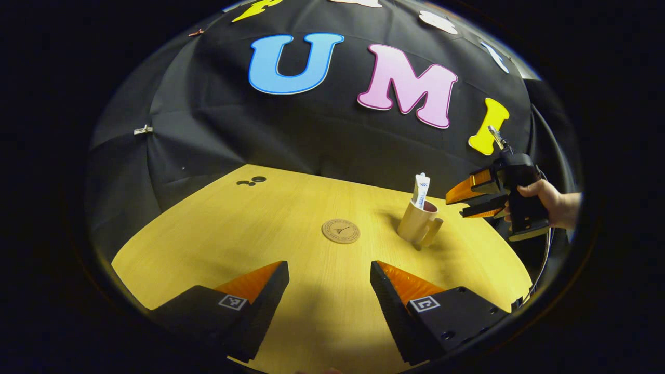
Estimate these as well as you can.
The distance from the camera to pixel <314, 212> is 418 millimeters.
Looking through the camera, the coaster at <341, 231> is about 355 millimeters away.
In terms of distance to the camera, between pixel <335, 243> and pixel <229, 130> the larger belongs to pixel <229, 130>.
